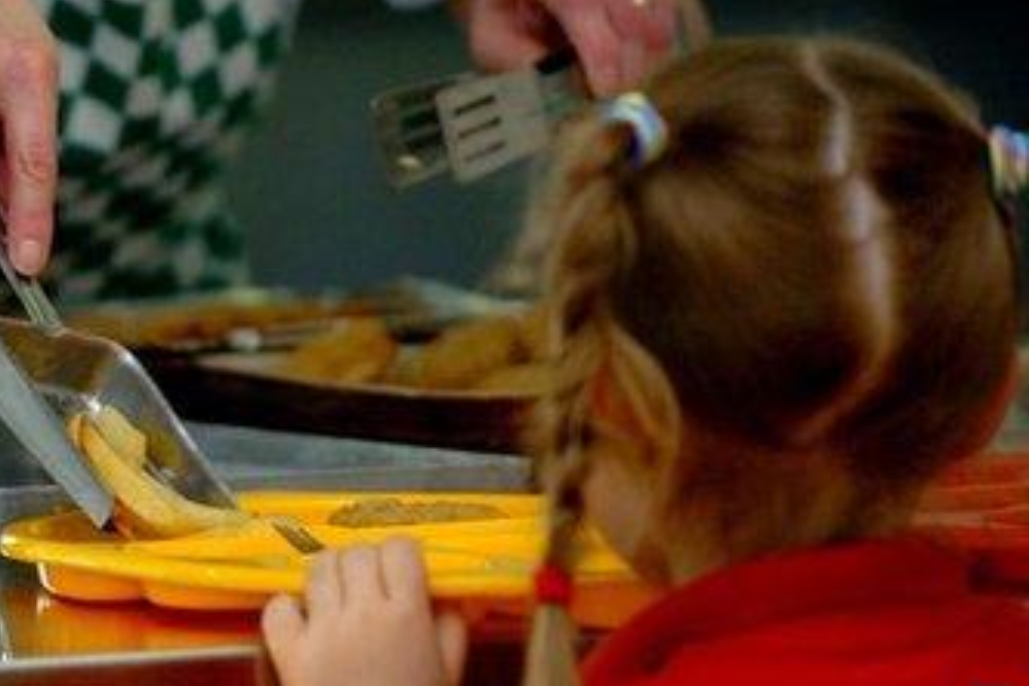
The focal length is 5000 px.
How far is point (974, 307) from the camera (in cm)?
224.0
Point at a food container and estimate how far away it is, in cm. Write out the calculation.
Pixel: (279, 567)
Edges: (7, 554), (607, 548)
Apparent size = √((607 − 7)² + (554 − 548)²) = 600 px
Physical size ≈ 28.4 cm
Distance = focal length × physical size / apparent size = 5000 × 28.4 / 600 = 236.7 cm
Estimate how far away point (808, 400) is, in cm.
222.9
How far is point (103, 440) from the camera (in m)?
2.519
